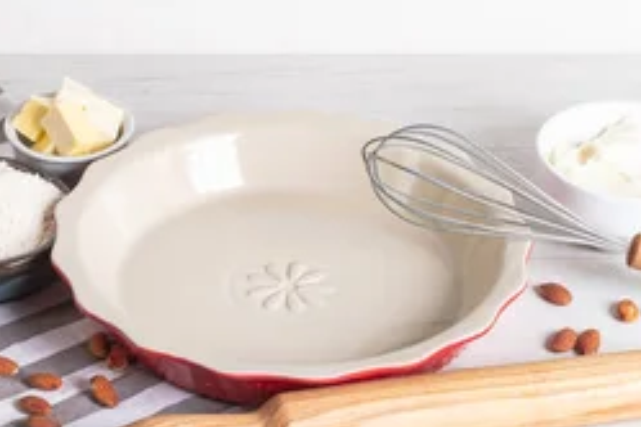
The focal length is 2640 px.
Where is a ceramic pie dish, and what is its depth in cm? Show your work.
Position in the image: (271, 258)
Opposite edges: (60, 222), (513, 299)
Size in pixels = √((513 − 60)² + (299 − 222)²) = 459 px
True size ≈ 27.7 cm
Distance = focal length × true size ÷ size in pixels = 2640 × 27.7 ÷ 459 = 159.3 cm
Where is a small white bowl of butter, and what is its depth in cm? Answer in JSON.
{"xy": [634, 168], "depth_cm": 164.6}
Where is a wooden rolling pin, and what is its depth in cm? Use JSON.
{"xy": [474, 405], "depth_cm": 144.0}
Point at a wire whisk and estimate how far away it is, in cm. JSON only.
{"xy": [529, 212], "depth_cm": 162.3}
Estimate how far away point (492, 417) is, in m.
1.44
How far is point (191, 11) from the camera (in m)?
1.85
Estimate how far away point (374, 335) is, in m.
1.54
